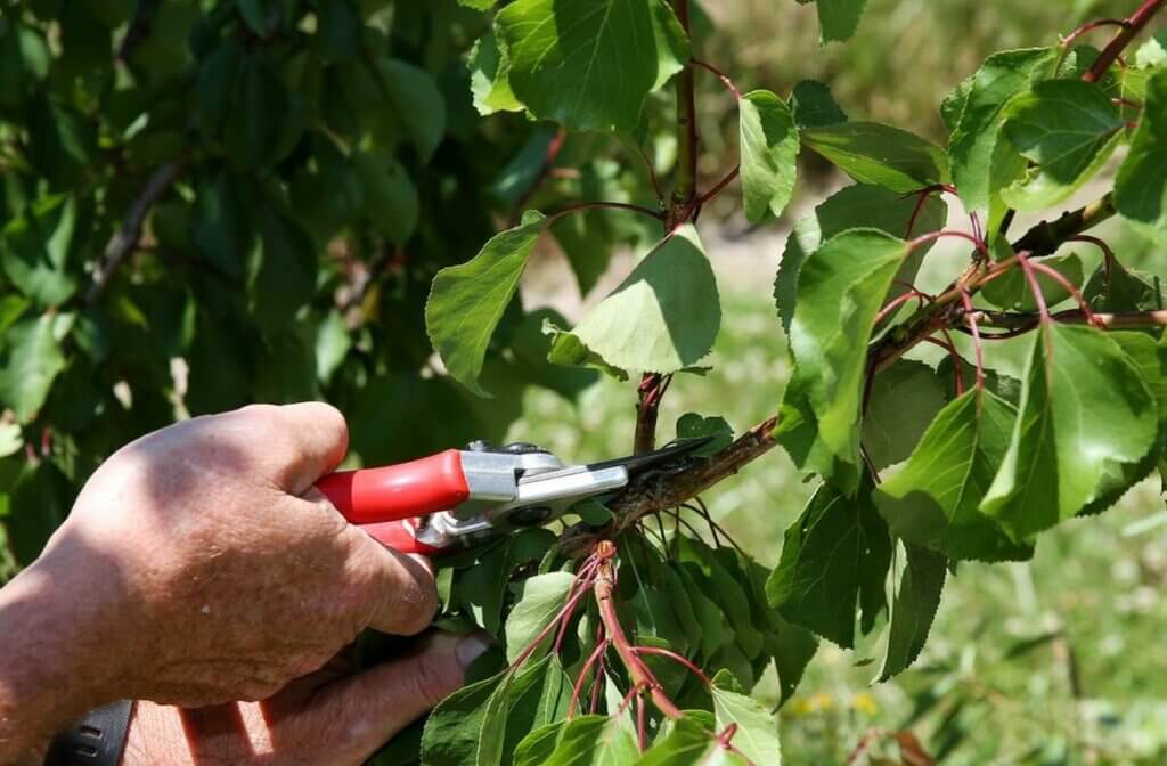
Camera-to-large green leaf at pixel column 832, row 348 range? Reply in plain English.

The distance from the camera to the large green leaf at pixel column 832, row 348 comes out to 22.7 inches.

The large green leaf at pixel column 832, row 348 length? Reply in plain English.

The maximum extent of the large green leaf at pixel column 832, row 348 is roughly 2.5 inches.

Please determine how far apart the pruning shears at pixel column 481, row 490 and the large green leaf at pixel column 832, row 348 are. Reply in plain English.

The distance separating the pruning shears at pixel column 481, row 490 and the large green leaf at pixel column 832, row 348 is roughly 6.9 inches.

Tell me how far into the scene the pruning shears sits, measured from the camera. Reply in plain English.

Seen from the camera, the pruning shears lie at a depth of 28.2 inches.

